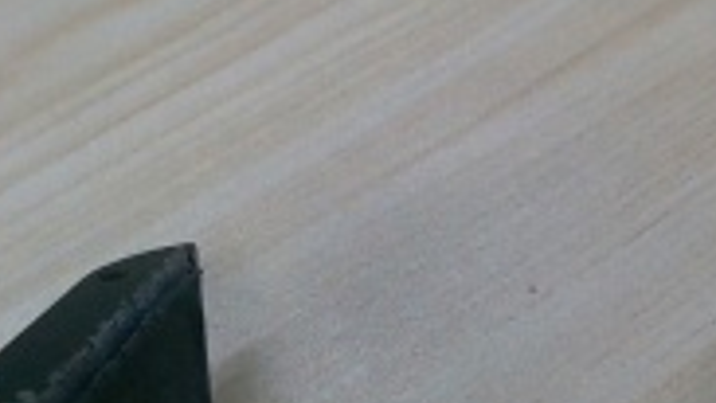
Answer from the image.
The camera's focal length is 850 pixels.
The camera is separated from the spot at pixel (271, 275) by 0.116 meters.
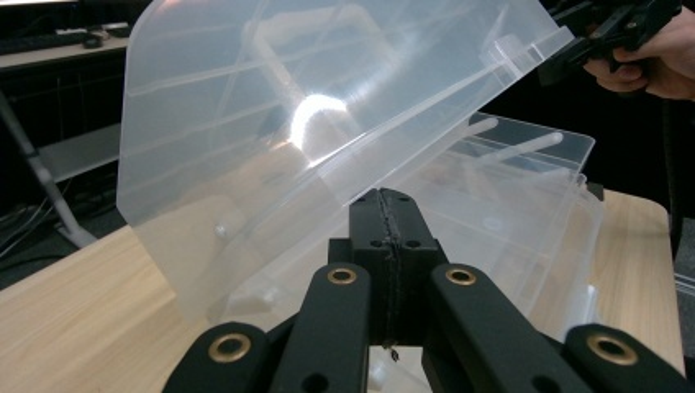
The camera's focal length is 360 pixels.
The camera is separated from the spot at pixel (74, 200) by 1.722 meters.
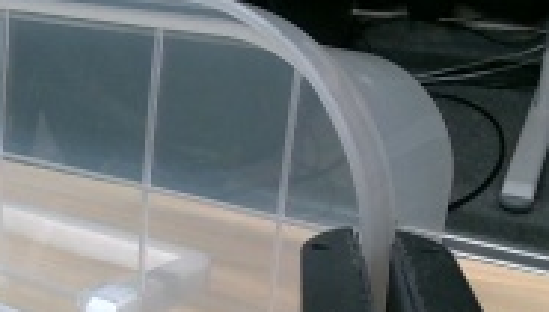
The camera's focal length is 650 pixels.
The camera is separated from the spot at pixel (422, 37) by 1.970 meters.
